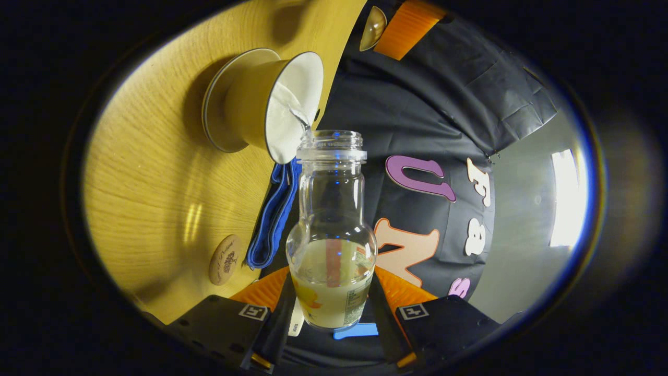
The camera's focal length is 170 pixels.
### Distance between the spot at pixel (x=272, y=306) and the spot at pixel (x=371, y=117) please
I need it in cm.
Looks like 80.0cm.

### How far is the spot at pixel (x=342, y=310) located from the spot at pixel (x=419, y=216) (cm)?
~61.2cm

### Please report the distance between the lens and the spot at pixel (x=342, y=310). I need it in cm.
Its depth is about 10.1cm.

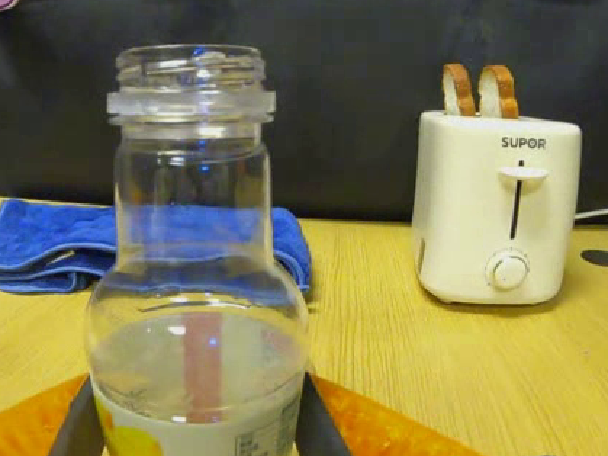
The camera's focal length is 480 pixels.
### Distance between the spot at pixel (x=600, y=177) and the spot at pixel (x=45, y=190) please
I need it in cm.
Looks like 81.6cm.

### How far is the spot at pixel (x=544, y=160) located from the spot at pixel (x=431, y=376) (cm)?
~19.1cm

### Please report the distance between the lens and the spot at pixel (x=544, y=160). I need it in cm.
Its depth is about 31.1cm.

